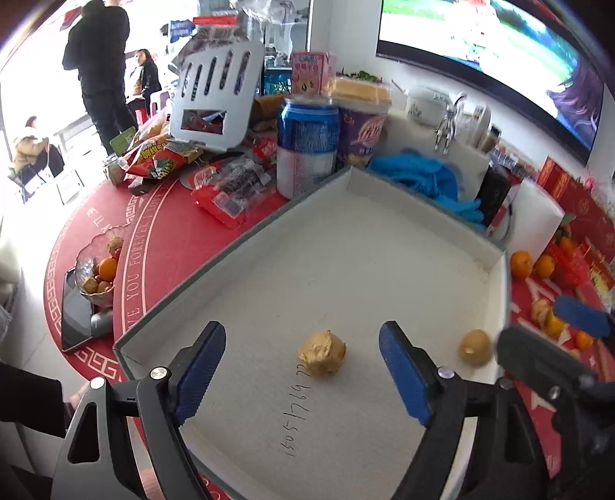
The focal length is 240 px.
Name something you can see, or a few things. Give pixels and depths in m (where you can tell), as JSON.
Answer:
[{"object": "small yellow-brown fruit", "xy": [476, 347], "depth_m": 0.128}, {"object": "gold-wrapped ball", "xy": [321, 353], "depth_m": 0.121}, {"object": "shallow white box lid", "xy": [384, 239], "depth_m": 0.222}, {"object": "glass fruit bowl", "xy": [90, 272]}]

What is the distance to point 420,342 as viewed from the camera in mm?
153

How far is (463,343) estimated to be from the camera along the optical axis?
0.140 m

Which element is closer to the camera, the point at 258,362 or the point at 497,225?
the point at 258,362

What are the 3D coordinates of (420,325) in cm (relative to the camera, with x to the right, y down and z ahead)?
(9.1, 4.8, 16.2)

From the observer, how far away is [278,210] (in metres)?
0.187

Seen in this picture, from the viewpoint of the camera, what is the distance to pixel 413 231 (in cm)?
23.4

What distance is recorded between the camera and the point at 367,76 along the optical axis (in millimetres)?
1344

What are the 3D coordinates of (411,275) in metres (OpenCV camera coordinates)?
(0.096, 0.011, 0.194)

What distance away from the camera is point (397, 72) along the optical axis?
1.242 metres

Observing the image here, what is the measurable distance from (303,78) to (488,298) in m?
0.323

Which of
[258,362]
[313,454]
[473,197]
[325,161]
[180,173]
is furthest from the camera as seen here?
[180,173]

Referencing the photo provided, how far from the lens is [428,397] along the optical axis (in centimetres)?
6.1

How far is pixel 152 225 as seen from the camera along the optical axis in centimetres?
22.4

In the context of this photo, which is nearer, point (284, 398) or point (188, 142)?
point (284, 398)

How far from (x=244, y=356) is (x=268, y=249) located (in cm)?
9.1

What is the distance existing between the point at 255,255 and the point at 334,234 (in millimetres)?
78

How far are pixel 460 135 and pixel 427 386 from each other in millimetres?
289
